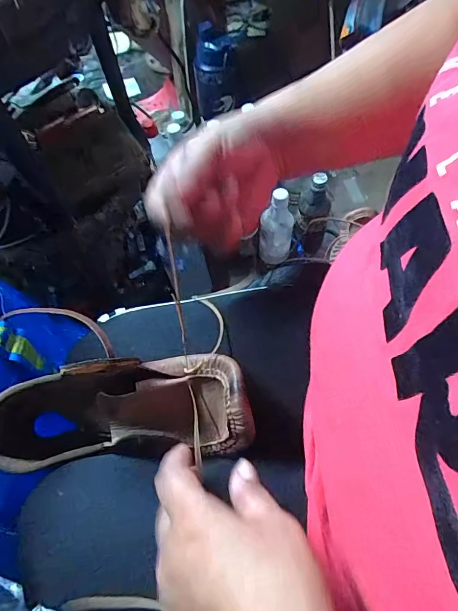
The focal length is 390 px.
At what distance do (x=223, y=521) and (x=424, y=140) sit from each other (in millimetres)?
199

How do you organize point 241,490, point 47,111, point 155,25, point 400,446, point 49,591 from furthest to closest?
point 47,111 > point 155,25 > point 49,591 > point 241,490 > point 400,446

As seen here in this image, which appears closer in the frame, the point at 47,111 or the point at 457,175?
the point at 457,175

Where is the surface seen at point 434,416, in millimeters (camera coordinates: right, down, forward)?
(75, 40, 139)

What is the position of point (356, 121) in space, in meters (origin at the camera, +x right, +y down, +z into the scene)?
(0.101, -0.145, 0.313)

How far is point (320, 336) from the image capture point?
25.5cm

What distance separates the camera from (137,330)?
353 mm

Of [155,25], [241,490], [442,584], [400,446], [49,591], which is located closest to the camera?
[442,584]

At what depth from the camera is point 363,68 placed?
30.6 cm

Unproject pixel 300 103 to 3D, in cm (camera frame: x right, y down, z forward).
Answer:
(5.5, -15.6, 30.8)

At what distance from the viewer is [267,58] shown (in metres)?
1.109

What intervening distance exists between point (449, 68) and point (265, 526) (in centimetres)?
23.3

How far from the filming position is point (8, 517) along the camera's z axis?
16.89 inches

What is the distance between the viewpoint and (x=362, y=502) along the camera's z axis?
18.9 cm

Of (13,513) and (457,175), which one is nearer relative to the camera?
(457,175)

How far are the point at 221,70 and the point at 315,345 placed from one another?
811 mm

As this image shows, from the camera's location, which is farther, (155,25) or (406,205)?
(155,25)

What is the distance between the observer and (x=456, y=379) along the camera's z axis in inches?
5.12

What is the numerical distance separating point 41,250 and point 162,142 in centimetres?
40.1

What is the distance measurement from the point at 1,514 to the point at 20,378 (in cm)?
18.0

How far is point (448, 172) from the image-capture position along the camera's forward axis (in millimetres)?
153

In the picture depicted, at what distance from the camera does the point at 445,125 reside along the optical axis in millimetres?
164

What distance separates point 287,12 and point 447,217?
3.739 ft
